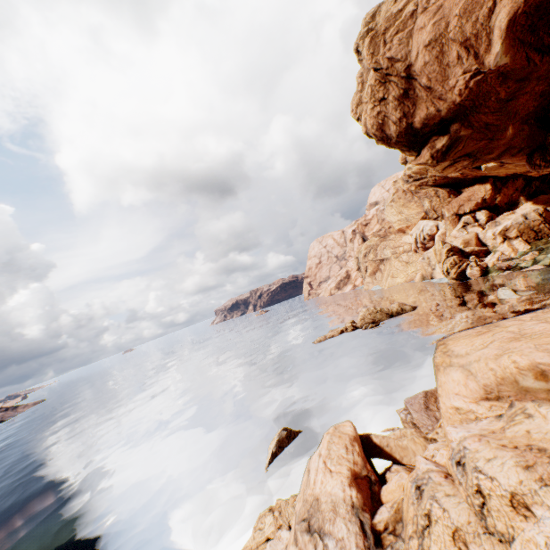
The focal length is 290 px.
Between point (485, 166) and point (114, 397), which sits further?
point (114, 397)

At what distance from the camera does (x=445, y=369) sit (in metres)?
7.38

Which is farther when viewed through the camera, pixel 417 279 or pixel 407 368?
pixel 417 279

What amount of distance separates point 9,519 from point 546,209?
268 feet

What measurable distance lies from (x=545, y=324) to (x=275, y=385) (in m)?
30.8

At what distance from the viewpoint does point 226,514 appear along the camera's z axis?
51.9 feet

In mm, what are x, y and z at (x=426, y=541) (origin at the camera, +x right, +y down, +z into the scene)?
(2818, 4968, 5280)

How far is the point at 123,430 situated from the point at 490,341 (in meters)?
45.4

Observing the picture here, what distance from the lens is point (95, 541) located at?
17572 millimetres

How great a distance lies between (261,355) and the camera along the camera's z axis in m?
53.3

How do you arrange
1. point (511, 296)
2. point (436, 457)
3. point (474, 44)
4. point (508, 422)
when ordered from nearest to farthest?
point (508, 422) → point (436, 457) → point (474, 44) → point (511, 296)

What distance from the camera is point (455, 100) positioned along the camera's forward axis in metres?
25.4

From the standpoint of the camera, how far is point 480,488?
189 inches

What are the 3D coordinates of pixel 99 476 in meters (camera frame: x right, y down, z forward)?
(-16.75, 19.24, 26.76)

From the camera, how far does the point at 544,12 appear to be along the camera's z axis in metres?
20.0

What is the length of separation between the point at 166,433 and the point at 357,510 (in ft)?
101

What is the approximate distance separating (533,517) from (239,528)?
49.6 feet

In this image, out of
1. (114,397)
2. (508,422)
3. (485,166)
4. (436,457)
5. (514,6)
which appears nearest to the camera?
(508,422)

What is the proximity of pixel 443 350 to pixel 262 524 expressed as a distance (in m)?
10.5

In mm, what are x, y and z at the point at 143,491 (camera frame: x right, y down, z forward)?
(-10025, 16476, 21340)

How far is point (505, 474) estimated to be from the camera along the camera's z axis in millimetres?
4569

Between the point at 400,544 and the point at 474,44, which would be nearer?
the point at 400,544

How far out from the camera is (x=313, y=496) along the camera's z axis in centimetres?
756
